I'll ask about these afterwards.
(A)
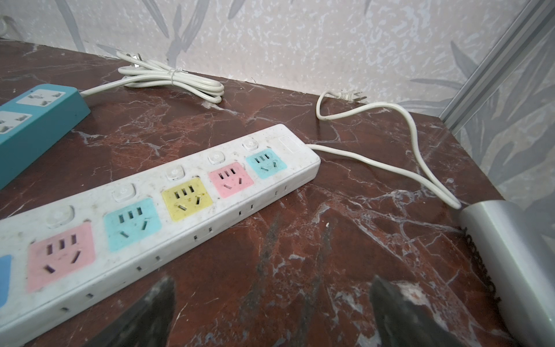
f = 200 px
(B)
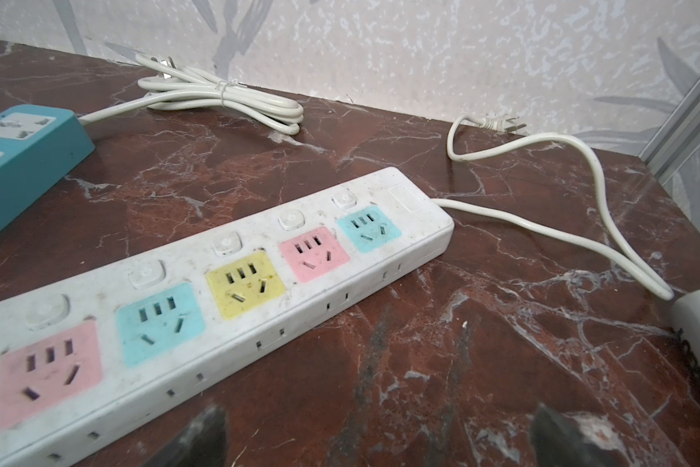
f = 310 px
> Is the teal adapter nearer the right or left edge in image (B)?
left
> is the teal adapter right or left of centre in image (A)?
left
